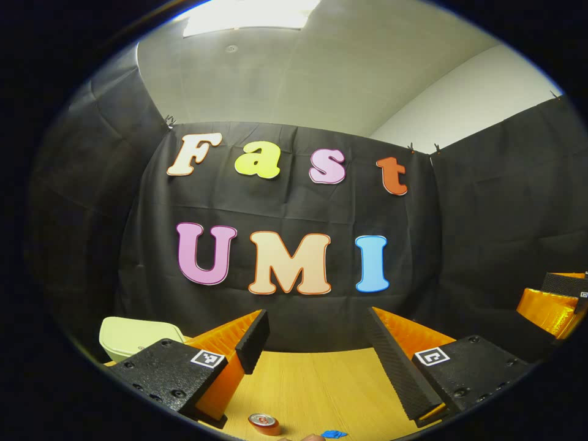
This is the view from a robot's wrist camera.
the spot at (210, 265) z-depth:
72 centimeters
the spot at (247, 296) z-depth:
70 centimeters
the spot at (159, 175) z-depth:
80 centimeters
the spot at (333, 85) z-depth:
128 centimeters
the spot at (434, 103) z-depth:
81 centimeters
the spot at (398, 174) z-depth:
86 centimeters
